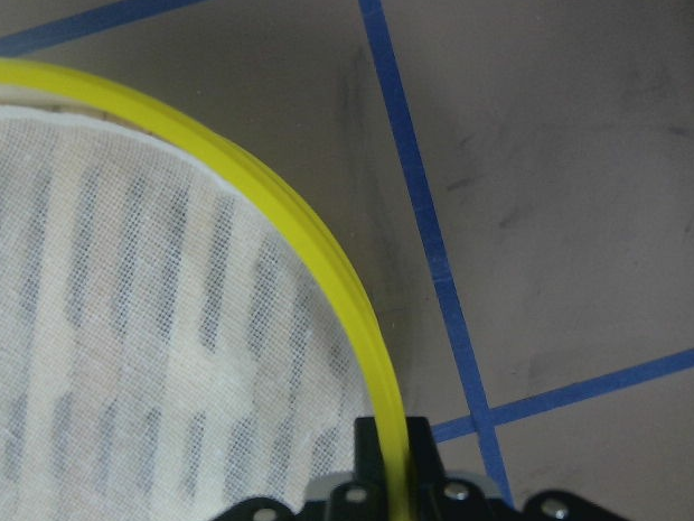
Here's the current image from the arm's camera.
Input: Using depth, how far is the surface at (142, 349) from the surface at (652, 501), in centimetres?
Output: 27.1cm.
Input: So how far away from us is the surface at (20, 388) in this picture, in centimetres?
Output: 18.7cm.
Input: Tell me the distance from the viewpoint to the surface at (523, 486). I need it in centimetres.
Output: 27.2cm.
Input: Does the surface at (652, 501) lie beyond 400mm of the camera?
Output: No.
